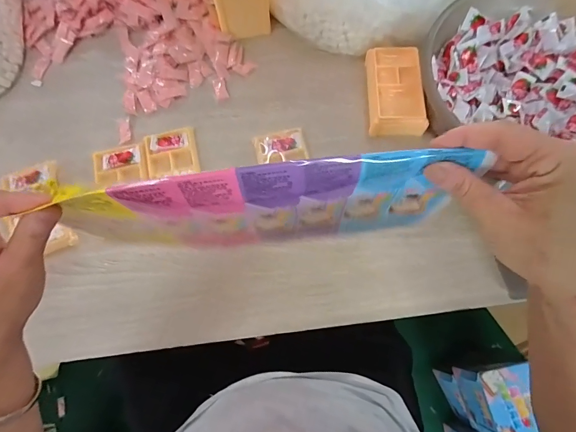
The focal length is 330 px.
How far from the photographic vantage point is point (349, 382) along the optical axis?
41.5cm

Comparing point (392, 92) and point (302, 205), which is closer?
point (302, 205)

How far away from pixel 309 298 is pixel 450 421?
32.26 inches

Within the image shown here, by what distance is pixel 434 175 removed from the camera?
0.222 metres

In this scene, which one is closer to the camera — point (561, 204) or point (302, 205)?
point (561, 204)

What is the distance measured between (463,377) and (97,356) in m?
0.823

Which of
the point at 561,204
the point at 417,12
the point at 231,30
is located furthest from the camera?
the point at 231,30

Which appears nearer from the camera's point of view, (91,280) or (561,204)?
(561,204)

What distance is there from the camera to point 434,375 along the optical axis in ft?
3.277

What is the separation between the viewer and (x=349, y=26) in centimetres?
52.9

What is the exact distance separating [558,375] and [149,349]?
1.411ft

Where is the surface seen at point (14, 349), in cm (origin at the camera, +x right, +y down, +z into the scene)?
(-19.7, 9.6, 24.3)

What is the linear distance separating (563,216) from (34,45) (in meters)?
0.812

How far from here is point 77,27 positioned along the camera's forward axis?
0.607m

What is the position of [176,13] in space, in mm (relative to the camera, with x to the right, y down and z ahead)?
(-200, -364, 602)

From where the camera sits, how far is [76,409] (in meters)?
1.030

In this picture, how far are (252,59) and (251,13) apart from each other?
70 mm

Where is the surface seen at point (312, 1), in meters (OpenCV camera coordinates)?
(0.039, -0.336, 0.521)

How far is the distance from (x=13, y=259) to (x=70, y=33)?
0.571m

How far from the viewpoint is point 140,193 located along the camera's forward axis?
0.209m

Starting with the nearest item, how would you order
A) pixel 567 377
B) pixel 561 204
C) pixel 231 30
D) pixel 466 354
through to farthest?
1. pixel 561 204
2. pixel 567 377
3. pixel 231 30
4. pixel 466 354

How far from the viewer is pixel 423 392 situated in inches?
39.50

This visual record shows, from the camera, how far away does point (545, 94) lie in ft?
1.572
